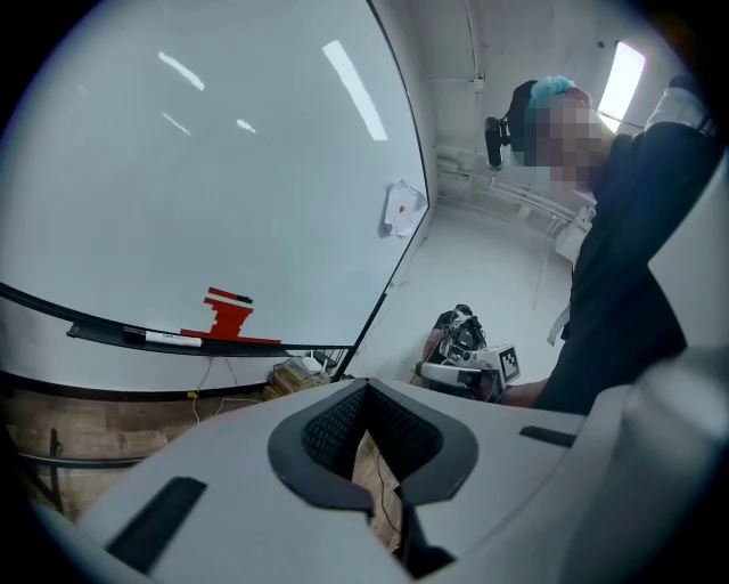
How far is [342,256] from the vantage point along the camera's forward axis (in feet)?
1.670

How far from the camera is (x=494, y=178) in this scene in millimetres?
1548

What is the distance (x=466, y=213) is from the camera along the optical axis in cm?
223.7

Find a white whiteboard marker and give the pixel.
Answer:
(161, 339)

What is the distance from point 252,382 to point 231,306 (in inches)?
47.28

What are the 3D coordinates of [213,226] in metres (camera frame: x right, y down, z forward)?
(-0.245, -0.109, 0.214)

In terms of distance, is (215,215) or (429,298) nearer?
(215,215)

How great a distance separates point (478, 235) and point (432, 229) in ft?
2.208

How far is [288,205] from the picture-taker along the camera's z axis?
0.309 metres

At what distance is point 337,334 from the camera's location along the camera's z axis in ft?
2.206

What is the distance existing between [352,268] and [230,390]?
1244 mm

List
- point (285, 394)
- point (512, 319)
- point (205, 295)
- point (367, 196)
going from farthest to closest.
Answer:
point (512, 319) > point (285, 394) > point (367, 196) > point (205, 295)

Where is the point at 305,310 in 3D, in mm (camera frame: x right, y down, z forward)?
(-170, 50, 476)

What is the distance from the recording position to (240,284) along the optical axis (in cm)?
29.4

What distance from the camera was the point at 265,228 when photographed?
29.2cm

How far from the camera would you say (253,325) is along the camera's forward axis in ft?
1.147

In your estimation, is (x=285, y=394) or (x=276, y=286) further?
(x=285, y=394)

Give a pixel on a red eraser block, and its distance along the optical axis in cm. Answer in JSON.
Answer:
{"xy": [228, 318], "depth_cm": 29.3}

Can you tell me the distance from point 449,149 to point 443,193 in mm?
716
